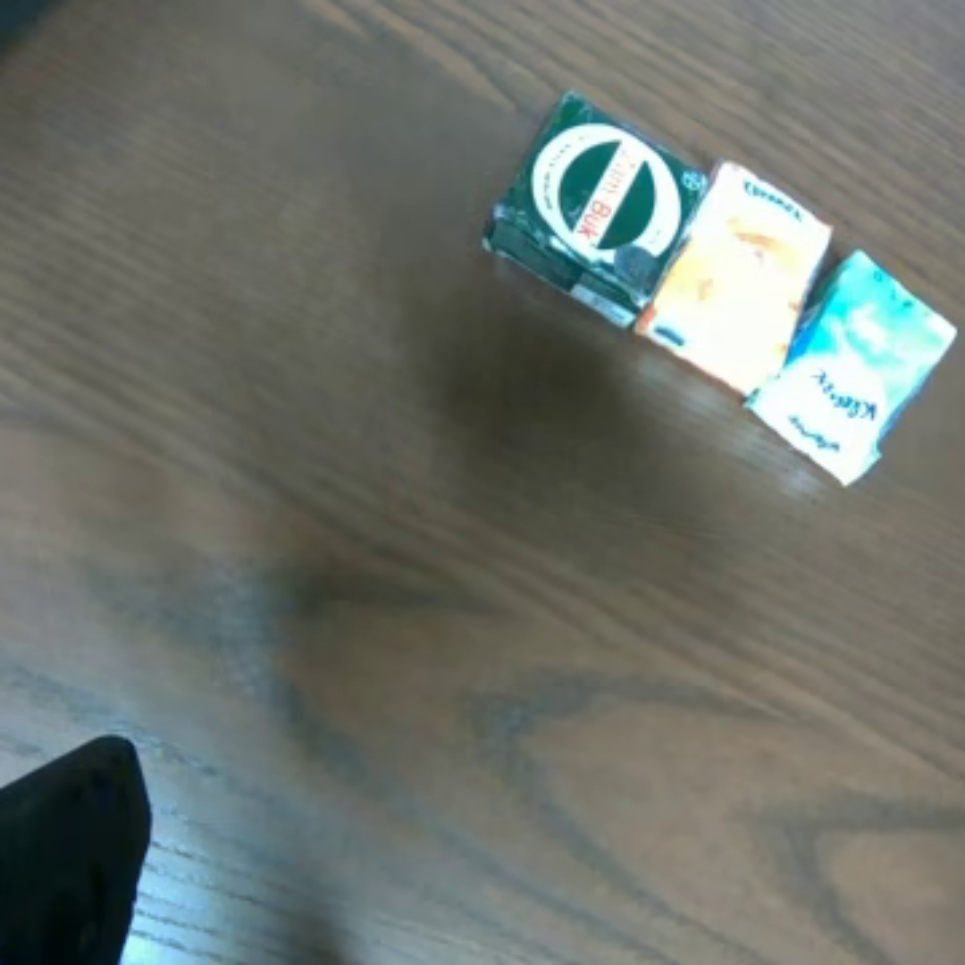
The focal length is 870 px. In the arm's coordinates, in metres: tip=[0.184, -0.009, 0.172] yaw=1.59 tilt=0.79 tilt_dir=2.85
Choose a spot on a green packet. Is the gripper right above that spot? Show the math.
Green packet: at (596, 205)
Where the gripper would land: (374, 756)
Error right in the picture ≈ 0.061 m
Error up in the picture ≈ 0.186 m
Picture right, in the arm's axes = (cos(yaw), sin(yaw)) = (cos(1.59), sin(1.59)) = (-0.019, 1.000)
Picture up, in the arm's axes = (-sin(yaw), cos(yaw)) = (-1.000, -0.019)
Move = error right × picture right + error up × picture up = 0.061 × (-0.019, 1.000) + 0.186 × (-1.000, -0.019) = (-0.187, 0.057) m
New position = tip + move = (0.184, -0.009) + (-0.187, 0.057) = (-0.003, 0.048) m
Length of the move = √((-0.187)² + 0.057²) = 0.195 m
Lined up (within 0.02 m)? 0.195 ≥ 0.02, so no
